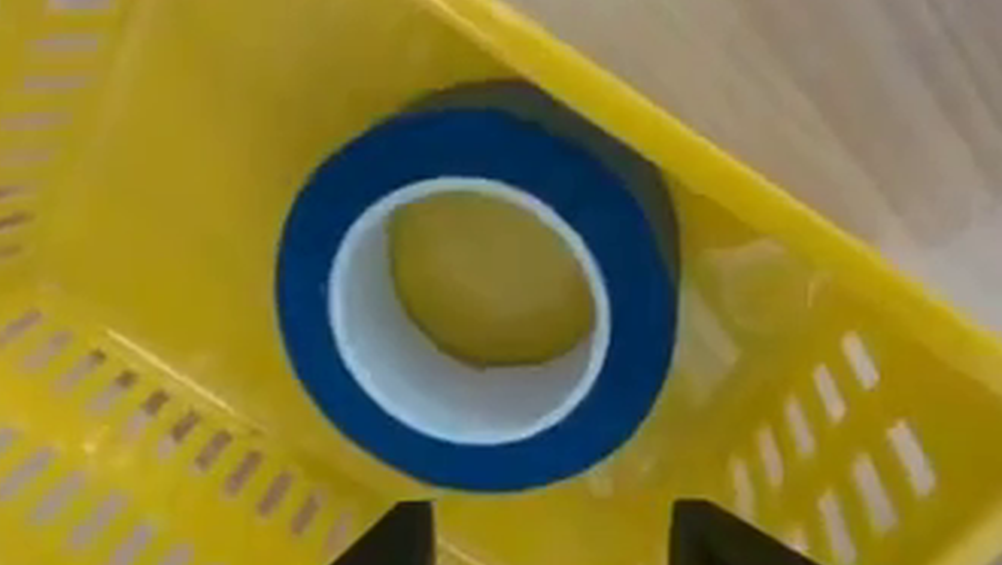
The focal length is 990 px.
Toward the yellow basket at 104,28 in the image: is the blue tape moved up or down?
up

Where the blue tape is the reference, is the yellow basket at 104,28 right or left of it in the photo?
left

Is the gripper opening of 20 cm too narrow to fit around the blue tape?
no

